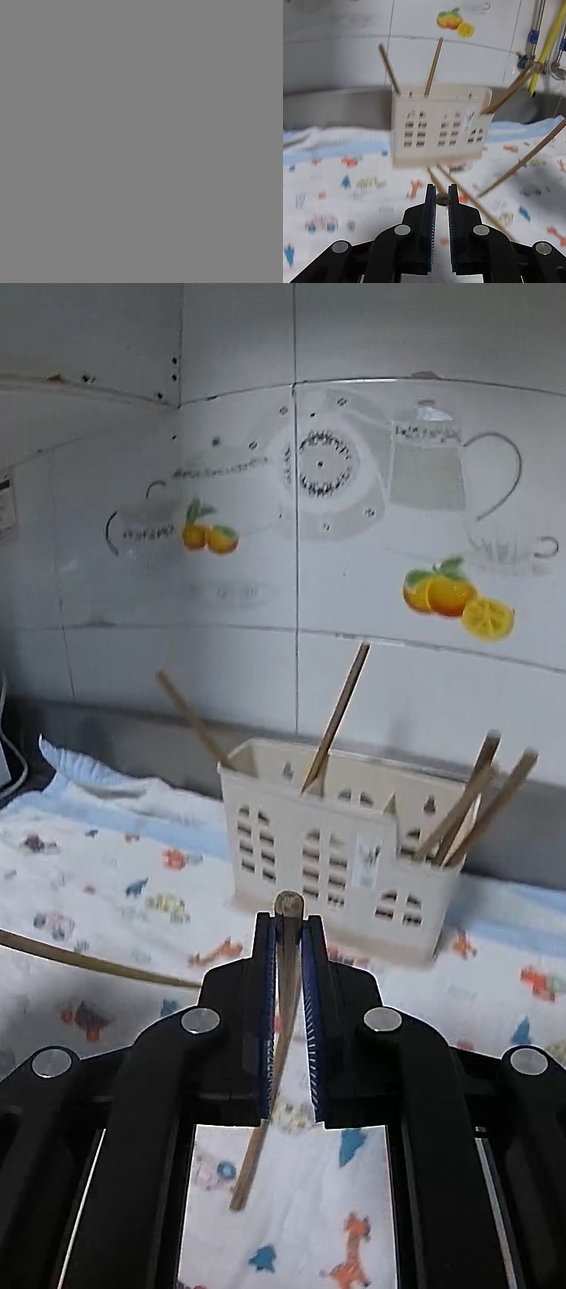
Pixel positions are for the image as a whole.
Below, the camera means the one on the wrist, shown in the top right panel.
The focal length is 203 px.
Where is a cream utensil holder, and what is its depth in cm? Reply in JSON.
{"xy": [441, 127], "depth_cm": 35.3}
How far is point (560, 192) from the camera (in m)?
0.38
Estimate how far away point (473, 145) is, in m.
0.41
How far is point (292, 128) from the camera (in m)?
0.35
